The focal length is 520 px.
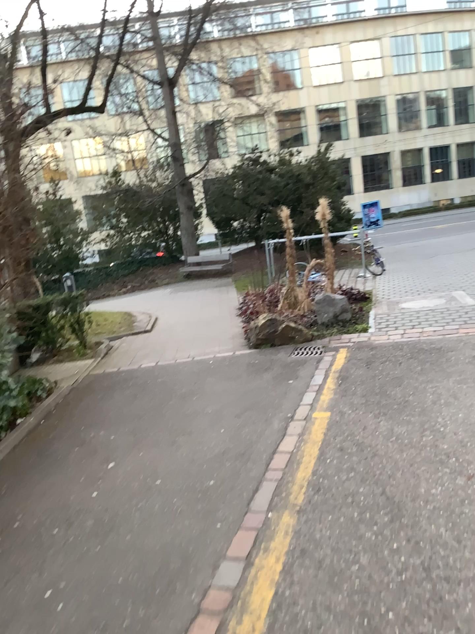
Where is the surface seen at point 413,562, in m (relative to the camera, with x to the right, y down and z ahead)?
(0.76, 1.08, 2.24)

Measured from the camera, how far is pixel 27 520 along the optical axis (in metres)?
3.07

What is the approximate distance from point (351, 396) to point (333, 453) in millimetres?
1099

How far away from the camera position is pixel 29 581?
2.48 metres

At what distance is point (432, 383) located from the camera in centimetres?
444

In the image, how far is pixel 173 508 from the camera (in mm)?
3008

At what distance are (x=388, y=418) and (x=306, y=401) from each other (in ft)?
2.72

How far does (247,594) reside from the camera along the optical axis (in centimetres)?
222

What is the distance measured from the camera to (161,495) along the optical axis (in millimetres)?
3174

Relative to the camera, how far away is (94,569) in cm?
252

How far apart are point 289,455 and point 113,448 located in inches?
54.9

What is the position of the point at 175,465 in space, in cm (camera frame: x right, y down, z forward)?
(-41, 106, 356)

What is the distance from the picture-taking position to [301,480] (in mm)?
3131

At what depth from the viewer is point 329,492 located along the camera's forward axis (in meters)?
2.94

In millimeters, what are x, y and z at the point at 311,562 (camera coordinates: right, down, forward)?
(339, 1133, 2359)

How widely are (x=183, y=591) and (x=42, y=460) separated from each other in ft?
6.69
